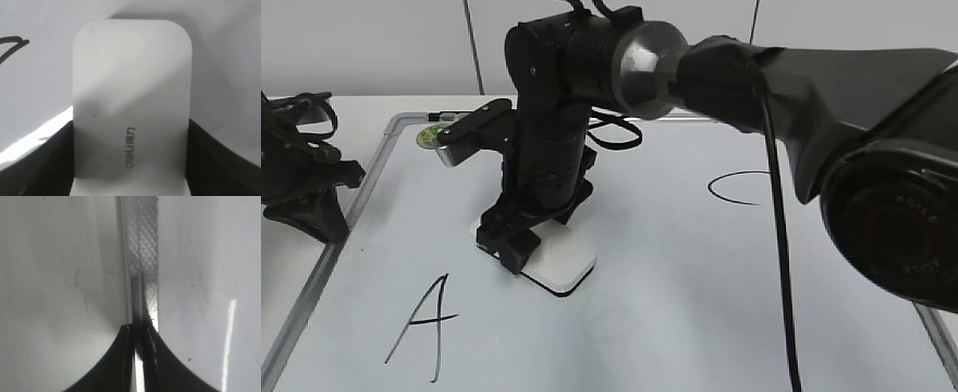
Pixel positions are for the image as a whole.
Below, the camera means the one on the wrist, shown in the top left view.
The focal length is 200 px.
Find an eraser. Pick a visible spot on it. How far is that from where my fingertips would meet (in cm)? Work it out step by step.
Where the fingertips would meet: pixel (129, 132), depth ~ 12.1 cm
Eraser: pixel (131, 102), depth ~ 10.2 cm
Forward = object depth - fingertip depth = 10.2 - 12.1 = -1.9 cm
Right of the fingertips ~ 0.1 cm
Down from the fingertips ~ -1.9 cm
Total distance = sqrt(forward**2 + right**2 + down**2) = sqrt((-1.9)**2 + 0.1**2 + (-1.9)**2) = 2.7 cm
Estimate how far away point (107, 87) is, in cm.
10.2
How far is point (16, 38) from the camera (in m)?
0.151
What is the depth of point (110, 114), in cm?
10.3
